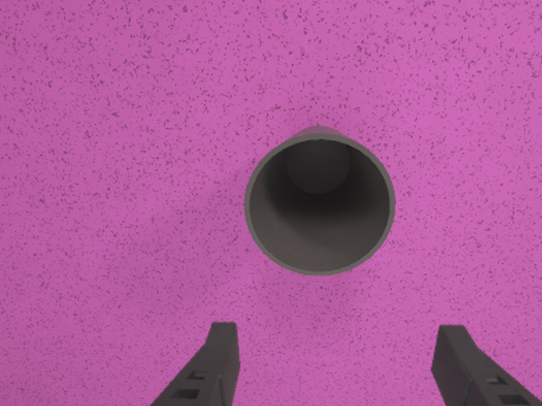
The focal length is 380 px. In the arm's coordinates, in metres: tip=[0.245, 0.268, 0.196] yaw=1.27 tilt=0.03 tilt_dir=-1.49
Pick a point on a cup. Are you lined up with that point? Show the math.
Cup: at (320, 203)
Where the gripper would land: (323, 173)
Gap right in the image ~ -0.002 m
Gap up in the image ~ -0.020 m
Image right, in the arm's axes = (cos(yaw), sin(yaw)) = (cos(1.27), sin(1.27)) = (0.296, 0.955)
Image up, in the arm's axes = (-sin(yaw), cos(yaw)) = (-0.955, 0.296)
Move = gap right * image right + gap up * image up = -0.002 * (0.296, 0.955) + (-0.020) * (-0.955, 0.296) = (0.019, -0.008) m
Target = tip + move = (0.245, 0.268) + (0.019, -0.008) = (0.264, 0.260) m
Distance to move = sqrt(0.019**2 + (-0.008)**2) = 0.021 m
Lined up (within 0.02 m)? 0.021 >= 0.02, so no
